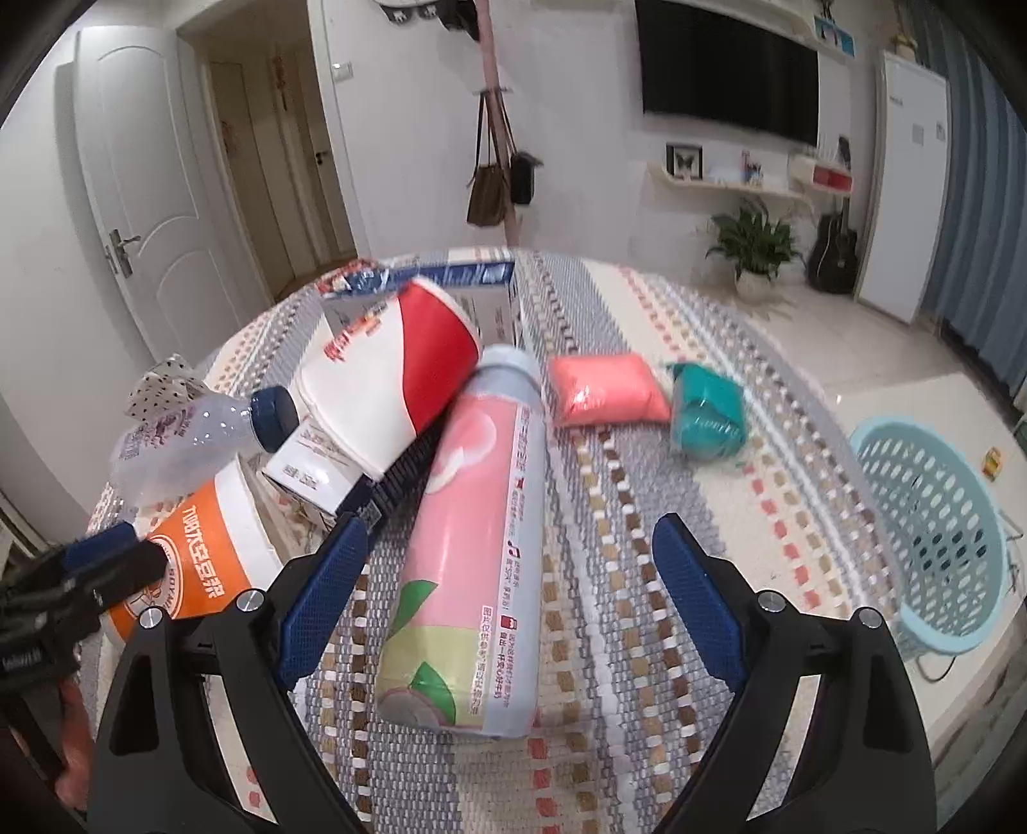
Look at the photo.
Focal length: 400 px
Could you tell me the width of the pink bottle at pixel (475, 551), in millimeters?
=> Approximately 44 mm.
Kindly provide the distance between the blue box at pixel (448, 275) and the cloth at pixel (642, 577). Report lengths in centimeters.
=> 20.3 cm or so.
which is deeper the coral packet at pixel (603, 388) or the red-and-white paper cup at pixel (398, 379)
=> The farther one is the coral packet.
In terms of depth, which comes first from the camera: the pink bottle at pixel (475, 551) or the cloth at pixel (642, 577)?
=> The pink bottle is in front.
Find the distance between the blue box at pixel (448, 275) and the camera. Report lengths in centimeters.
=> Maybe 23.8 cm.
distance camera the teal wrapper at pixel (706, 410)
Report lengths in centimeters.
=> About 16.7 cm.
